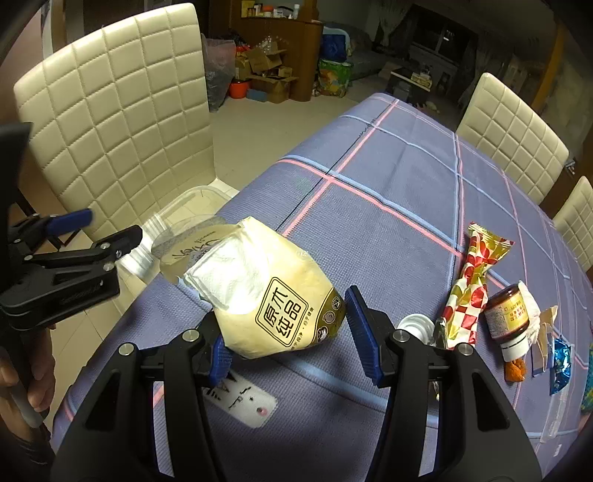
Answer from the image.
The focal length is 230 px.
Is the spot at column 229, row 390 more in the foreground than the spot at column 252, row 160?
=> Yes.
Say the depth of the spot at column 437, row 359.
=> It's about 6.2 centimetres away.
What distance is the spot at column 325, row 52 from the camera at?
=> That's 187.9 centimetres.
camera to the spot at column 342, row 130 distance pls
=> 28.8 centimetres, roughly.
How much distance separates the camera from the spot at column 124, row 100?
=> About 27.0 centimetres.
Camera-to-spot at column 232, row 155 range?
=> Roughly 140.8 centimetres.
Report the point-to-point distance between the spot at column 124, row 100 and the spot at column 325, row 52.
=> Estimated: 248.3 centimetres.
